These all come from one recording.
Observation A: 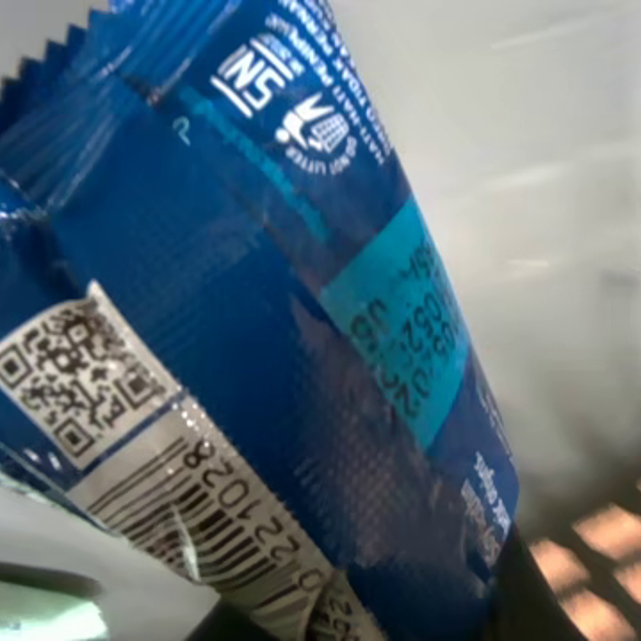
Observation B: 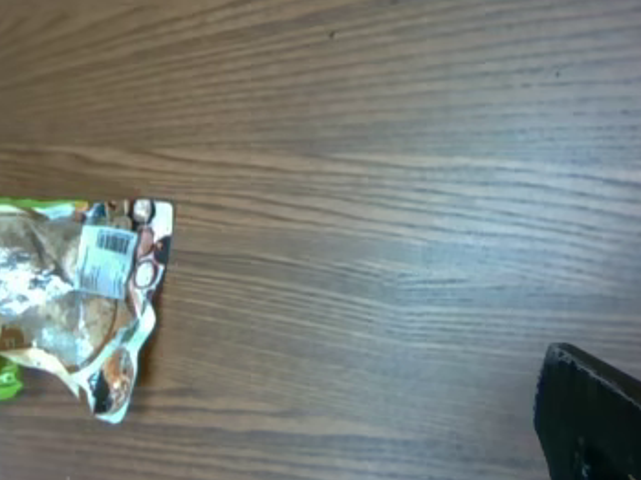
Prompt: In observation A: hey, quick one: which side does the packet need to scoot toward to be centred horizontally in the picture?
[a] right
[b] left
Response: [a] right

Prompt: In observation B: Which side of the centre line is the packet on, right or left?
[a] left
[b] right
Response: [a] left

